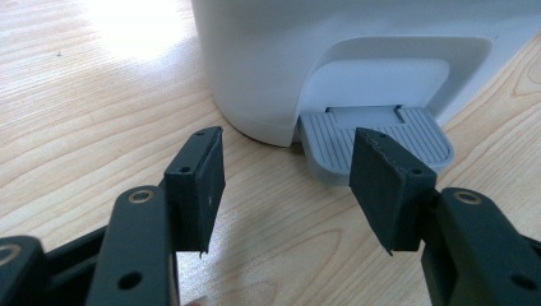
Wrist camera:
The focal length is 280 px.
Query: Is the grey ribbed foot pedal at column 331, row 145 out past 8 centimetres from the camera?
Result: yep
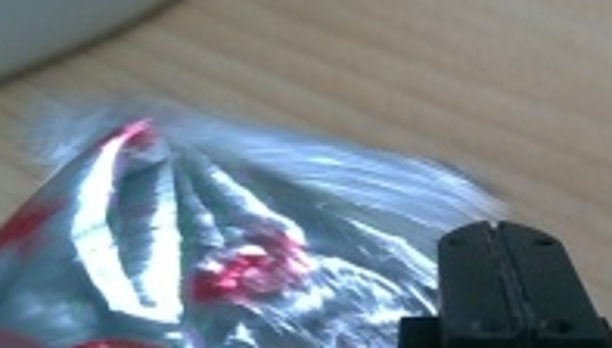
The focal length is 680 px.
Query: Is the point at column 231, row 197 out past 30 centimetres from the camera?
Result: nope
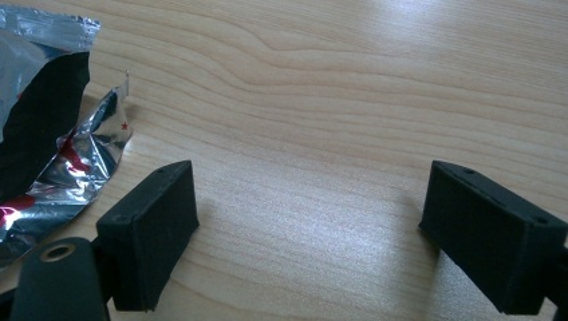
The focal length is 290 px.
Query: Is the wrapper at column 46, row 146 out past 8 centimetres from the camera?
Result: yep
